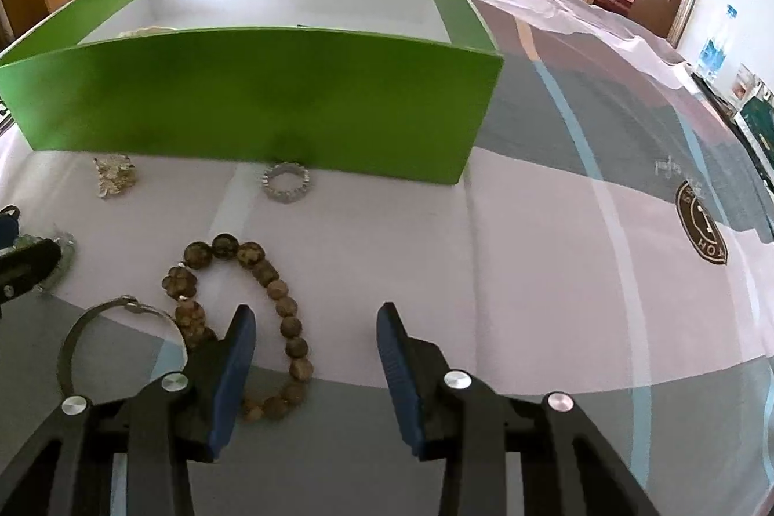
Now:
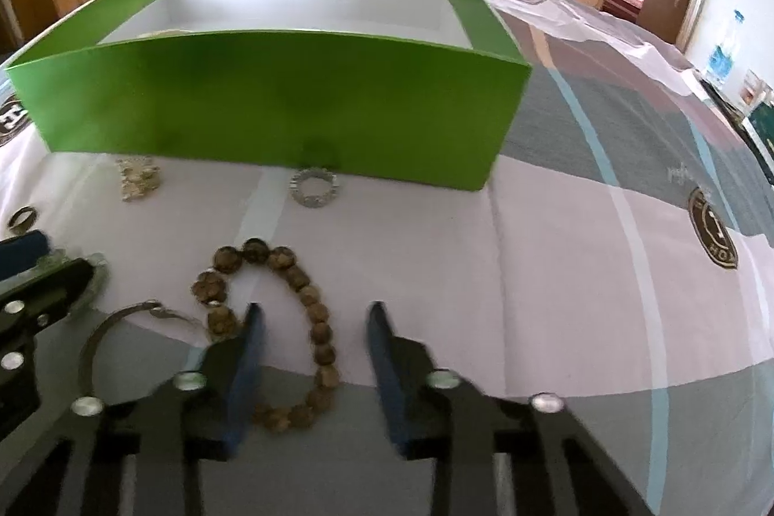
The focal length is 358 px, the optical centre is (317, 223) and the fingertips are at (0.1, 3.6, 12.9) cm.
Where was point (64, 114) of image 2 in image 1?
[44, 113]
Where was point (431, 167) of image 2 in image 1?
[406, 161]
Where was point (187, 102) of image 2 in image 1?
[161, 101]
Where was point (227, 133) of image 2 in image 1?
[201, 130]
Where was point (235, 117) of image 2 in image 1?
[208, 114]
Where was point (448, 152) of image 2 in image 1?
[423, 146]
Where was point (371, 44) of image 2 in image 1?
[348, 39]
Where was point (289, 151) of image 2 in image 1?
[265, 147]
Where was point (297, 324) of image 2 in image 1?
[266, 318]
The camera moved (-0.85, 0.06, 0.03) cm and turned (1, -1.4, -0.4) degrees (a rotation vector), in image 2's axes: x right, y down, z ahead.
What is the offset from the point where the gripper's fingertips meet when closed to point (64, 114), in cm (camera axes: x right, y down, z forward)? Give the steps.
Same point in image 1: (44, 113)
Lens distortion: too large to triangulate
Depth by eye: about 16.5 cm
Right of the camera: about -15.0 cm
Down from the camera: about -6.5 cm
Offset = (right, down, depth) - fingertips = (-15.0, -6.5, 16.5) - (0.1, 3.6, 12.9) = (-15.1, -10.1, 3.6) cm
Between the fingers? no
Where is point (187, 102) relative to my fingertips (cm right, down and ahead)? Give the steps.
Same point in image 1: (161, 101)
Lens distortion: too large to triangulate
Depth by eye: about 15.1 cm
Right of the camera: about -6.0 cm
Down from the camera: about -5.6 cm
Offset = (right, down, depth) - fingertips = (-6.0, -5.6, 15.1) - (0.1, 3.6, 12.9) = (-6.1, -9.2, 2.2) cm
Between the fingers? no
